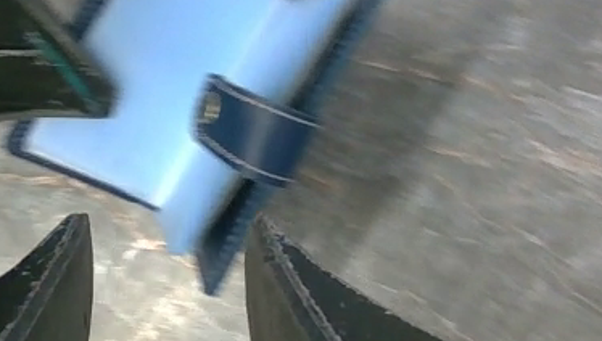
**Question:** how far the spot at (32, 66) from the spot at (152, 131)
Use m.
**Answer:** roughly 0.055 m

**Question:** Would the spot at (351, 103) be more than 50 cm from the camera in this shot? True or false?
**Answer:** false

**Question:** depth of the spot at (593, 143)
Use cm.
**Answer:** The depth is 25.2 cm.

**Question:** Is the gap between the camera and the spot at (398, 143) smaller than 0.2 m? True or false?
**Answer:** false

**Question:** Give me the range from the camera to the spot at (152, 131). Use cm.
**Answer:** It's roughly 25.5 cm from the lens.

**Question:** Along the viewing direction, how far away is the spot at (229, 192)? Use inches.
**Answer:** It's 8.3 in away.

